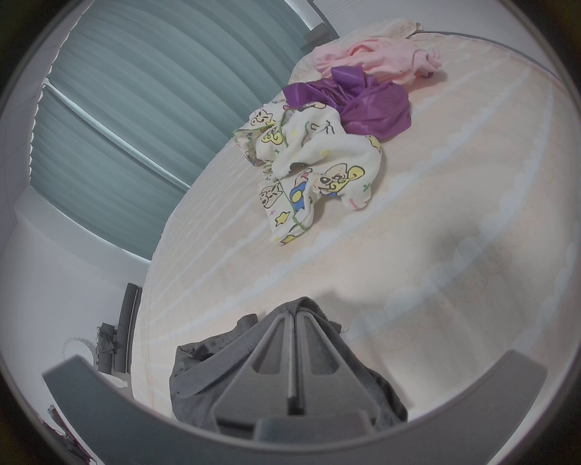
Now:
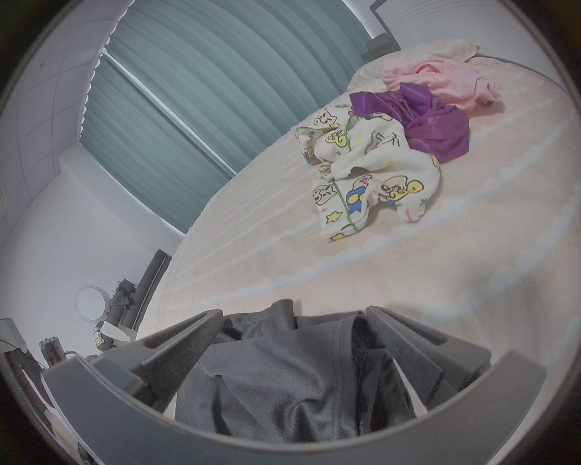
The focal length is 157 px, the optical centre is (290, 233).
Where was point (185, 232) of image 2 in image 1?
[150, 258]
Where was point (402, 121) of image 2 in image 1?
[336, 107]
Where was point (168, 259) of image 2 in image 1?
[140, 291]
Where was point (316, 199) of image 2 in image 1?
[263, 202]
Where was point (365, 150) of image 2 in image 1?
[302, 144]
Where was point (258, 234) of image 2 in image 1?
[216, 249]
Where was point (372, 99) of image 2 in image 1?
[305, 89]
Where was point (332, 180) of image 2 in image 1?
[277, 179]
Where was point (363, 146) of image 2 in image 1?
[299, 139]
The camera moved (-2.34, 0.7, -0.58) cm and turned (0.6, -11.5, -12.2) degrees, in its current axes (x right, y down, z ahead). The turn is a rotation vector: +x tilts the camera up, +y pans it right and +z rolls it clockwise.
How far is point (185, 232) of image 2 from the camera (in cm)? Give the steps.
Match in image 1: (150, 258)
Lens distortion: too large to triangulate
Estimated depth ≈ 226.7 cm
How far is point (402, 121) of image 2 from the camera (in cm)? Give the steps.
Match in image 1: (336, 107)
Lens distortion: too large to triangulate
Estimated depth ≈ 14.6 cm
